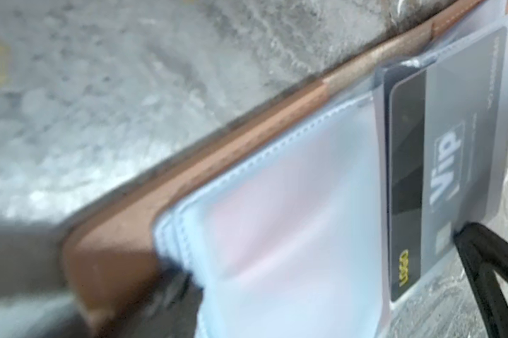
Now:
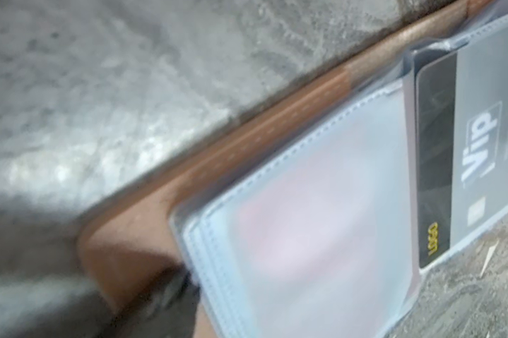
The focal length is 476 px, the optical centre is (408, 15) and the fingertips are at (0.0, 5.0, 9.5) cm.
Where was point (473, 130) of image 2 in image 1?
[440, 150]
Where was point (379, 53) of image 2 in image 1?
[353, 69]
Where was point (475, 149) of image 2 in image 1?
[442, 171]
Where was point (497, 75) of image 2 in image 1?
[460, 94]
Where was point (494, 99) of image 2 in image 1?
[458, 118]
